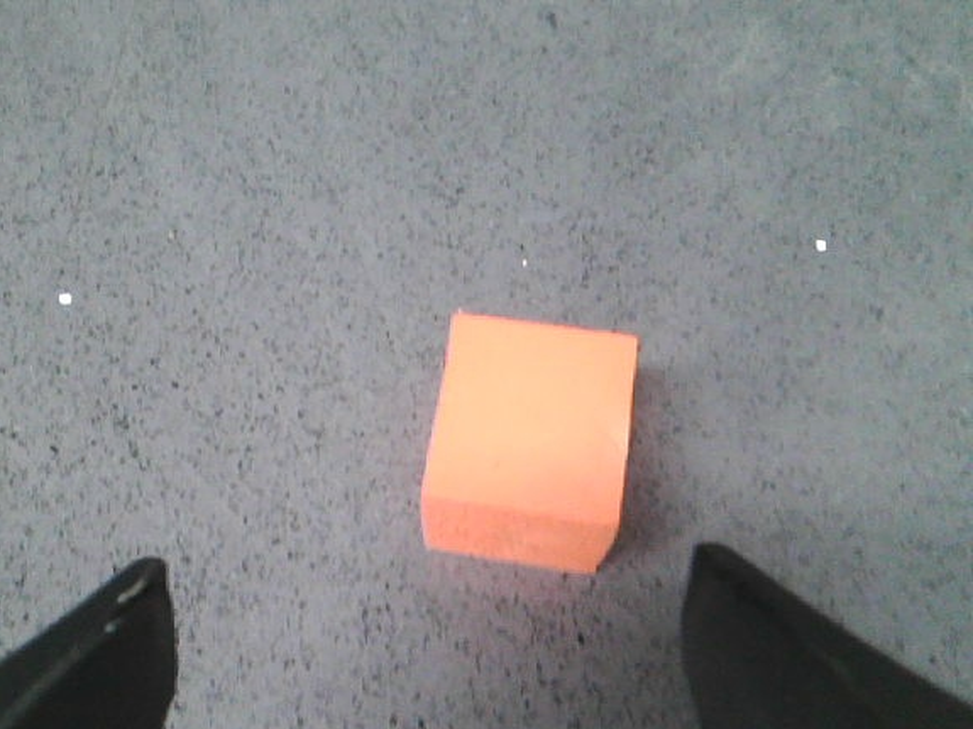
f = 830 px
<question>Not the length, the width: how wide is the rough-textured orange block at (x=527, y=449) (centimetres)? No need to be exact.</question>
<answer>6 cm</answer>
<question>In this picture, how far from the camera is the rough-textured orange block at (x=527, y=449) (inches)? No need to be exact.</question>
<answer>10 in</answer>
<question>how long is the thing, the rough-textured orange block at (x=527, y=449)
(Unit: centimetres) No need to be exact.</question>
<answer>8 cm</answer>
